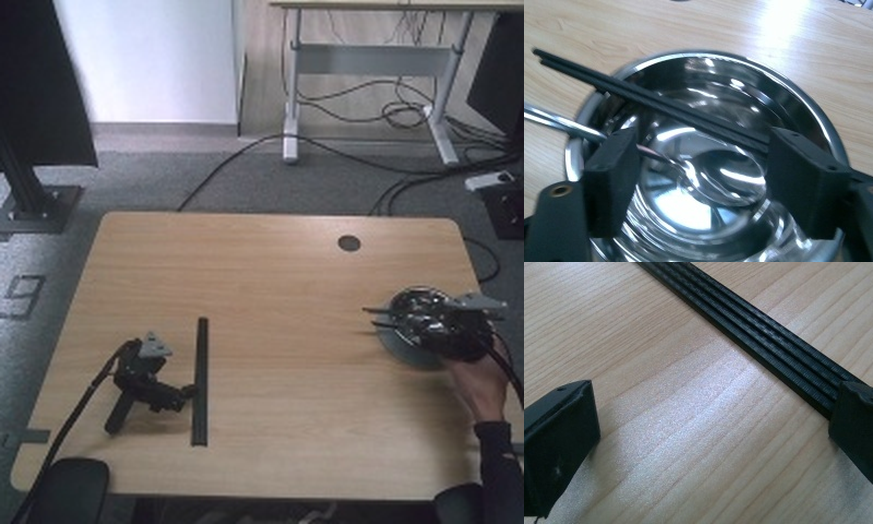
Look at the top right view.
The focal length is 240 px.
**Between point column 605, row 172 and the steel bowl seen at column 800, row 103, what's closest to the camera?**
point column 605, row 172

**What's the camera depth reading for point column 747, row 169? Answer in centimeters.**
14.7 cm

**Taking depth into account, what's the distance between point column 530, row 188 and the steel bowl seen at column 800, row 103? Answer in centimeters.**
17.2 cm

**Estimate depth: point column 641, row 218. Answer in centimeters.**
12.1 cm

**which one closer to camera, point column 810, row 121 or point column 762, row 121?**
point column 810, row 121

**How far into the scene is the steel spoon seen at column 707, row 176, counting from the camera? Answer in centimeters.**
14.2 cm

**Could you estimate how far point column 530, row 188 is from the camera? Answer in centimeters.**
14.0 cm

